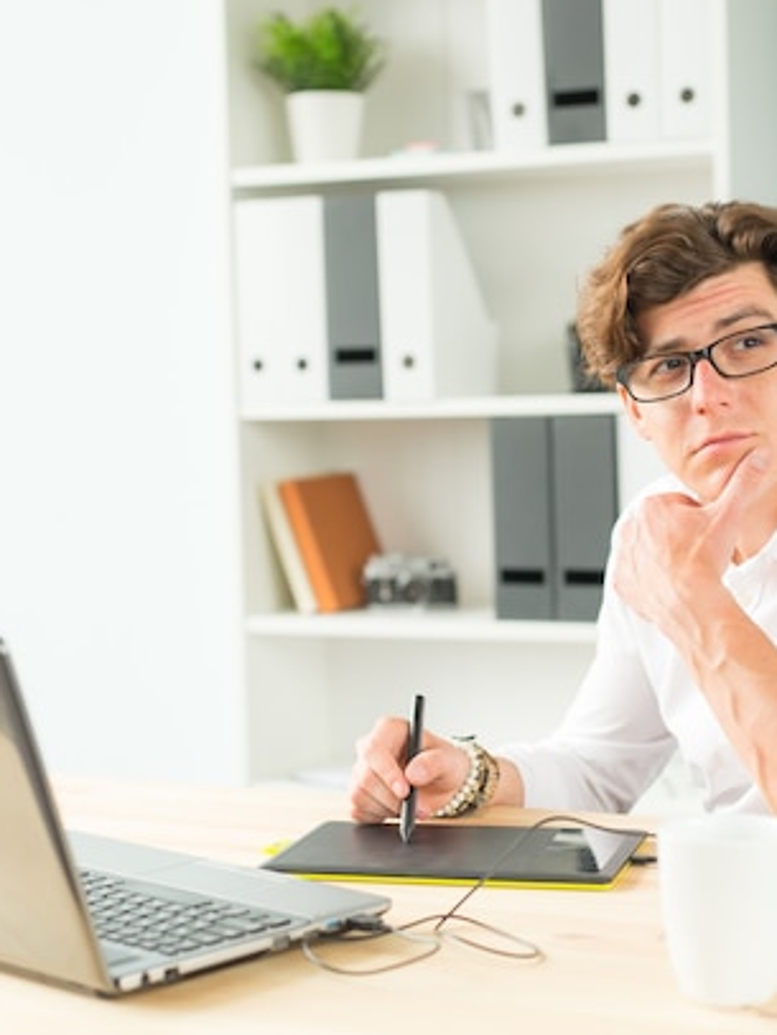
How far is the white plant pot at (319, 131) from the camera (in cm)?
319.1
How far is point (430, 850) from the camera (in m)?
1.616
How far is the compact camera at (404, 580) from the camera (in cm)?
326.6
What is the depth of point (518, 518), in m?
3.031
